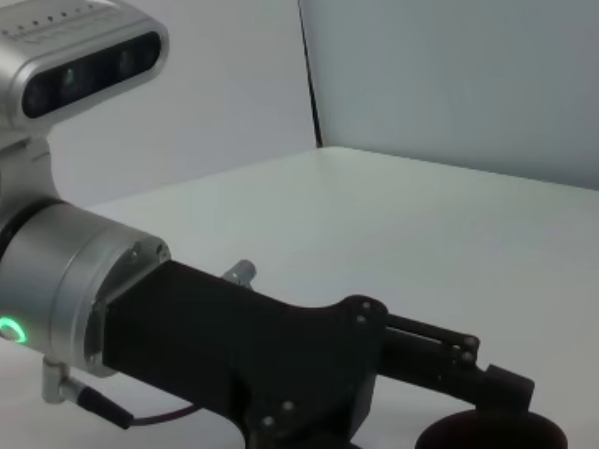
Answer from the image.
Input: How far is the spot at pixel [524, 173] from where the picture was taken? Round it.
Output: about 0.78 m
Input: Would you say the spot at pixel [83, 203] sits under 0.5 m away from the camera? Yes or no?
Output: no
